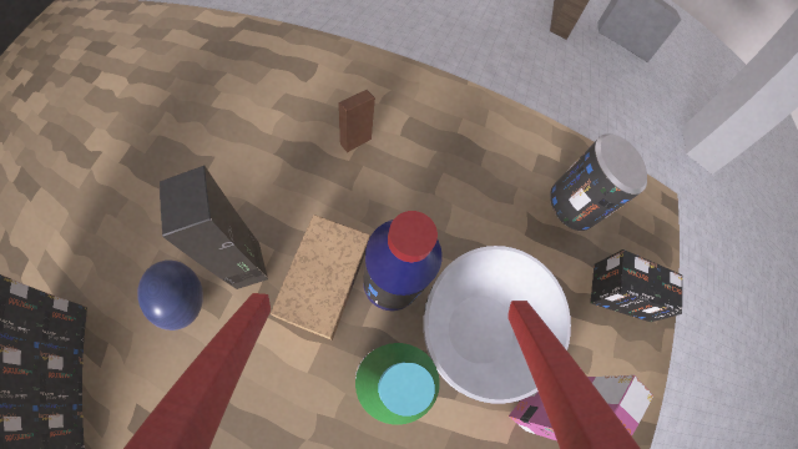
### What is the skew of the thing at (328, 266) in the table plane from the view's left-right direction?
approximately 72°

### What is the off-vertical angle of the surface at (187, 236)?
approximately 0°

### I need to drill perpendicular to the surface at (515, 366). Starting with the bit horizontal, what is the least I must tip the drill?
approximately 41°

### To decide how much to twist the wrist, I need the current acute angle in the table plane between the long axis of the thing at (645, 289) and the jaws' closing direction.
approximately 16°

